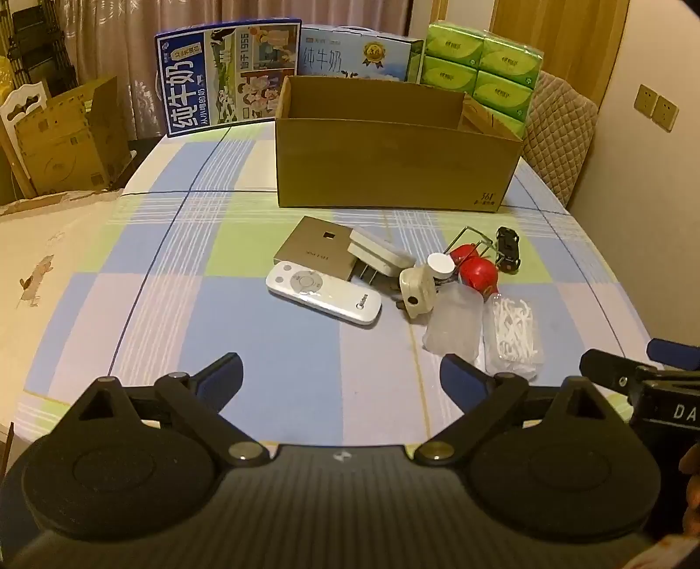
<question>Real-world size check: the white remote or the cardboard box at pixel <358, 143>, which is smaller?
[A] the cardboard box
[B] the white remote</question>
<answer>B</answer>
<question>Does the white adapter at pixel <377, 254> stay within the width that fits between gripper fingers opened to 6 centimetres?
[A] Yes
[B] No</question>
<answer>A</answer>
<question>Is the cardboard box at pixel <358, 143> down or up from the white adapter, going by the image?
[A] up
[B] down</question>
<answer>A</answer>
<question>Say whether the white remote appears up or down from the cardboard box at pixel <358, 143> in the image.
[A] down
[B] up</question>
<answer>A</answer>
